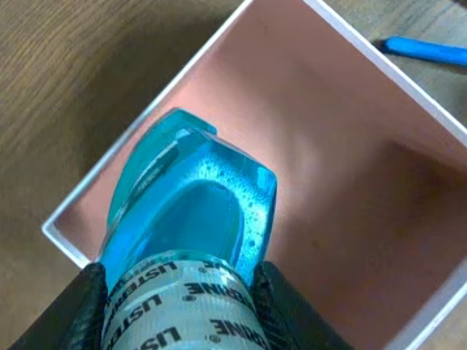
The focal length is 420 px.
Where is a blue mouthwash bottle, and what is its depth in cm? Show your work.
Location: (193, 203)
Opposite edges: (106, 238), (267, 239)
Apparent size = sqrt((267 - 106)^2 + (239 - 238)^2) = 161 px
Real size: about 4.0 cm
Distance = focal length * real size / apparent size = 420 * 4.0 / 161 = 10.4 cm
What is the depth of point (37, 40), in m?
0.318
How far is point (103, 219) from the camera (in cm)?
31.3
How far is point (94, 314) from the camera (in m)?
0.077
